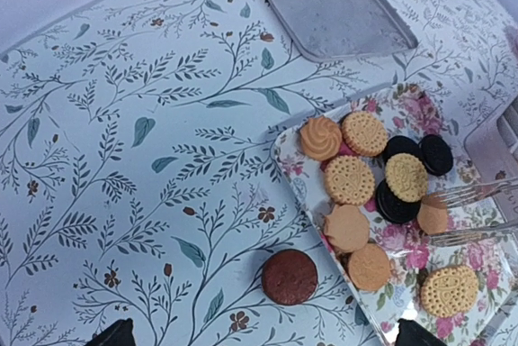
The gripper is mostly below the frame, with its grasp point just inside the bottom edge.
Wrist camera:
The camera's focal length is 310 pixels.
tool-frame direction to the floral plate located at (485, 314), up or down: down
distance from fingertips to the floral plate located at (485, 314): 307 mm
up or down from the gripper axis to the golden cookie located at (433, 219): down
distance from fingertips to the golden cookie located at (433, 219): 242 mm
